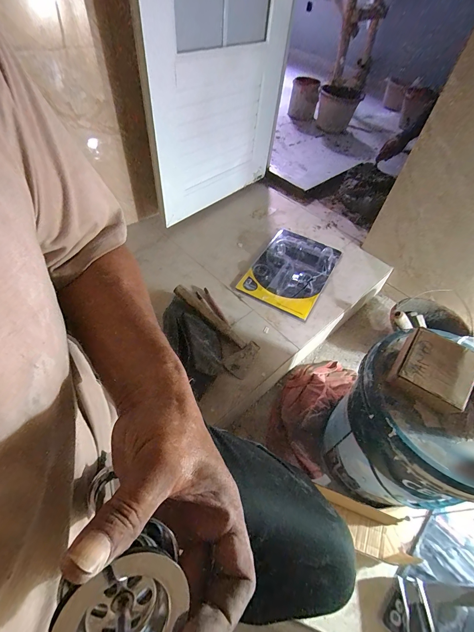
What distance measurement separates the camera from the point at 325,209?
1.335m

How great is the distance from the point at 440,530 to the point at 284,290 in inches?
29.48

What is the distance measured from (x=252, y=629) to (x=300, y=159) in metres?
1.726

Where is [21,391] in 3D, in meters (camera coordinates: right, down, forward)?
(-0.125, 0.044, 0.170)

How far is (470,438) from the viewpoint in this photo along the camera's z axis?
49.5 centimetres

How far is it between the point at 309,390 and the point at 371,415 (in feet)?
1.145

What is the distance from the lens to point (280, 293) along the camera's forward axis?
3.240 ft

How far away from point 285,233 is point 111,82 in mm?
748

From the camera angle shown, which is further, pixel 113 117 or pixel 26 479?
pixel 113 117

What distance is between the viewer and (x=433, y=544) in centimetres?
68.0

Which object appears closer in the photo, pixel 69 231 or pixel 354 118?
pixel 69 231

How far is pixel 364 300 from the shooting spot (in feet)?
3.688

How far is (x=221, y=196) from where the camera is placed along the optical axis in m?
1.324

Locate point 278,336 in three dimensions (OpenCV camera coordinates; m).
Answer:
(0.126, 0.063, 0.895)

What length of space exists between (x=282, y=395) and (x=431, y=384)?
46.5 cm

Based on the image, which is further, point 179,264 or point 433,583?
point 179,264

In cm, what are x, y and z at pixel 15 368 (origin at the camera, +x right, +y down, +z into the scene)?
(-12.5, 2.9, 16.5)

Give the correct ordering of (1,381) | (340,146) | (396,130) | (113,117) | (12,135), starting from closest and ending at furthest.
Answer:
1. (1,381)
2. (12,135)
3. (113,117)
4. (340,146)
5. (396,130)

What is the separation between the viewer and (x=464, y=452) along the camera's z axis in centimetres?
47.8

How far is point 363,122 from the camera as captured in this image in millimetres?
2175

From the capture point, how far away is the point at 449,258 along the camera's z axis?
1.012 m

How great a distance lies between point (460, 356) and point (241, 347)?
1.644ft

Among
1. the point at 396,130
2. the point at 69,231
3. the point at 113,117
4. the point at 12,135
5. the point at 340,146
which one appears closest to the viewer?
the point at 12,135
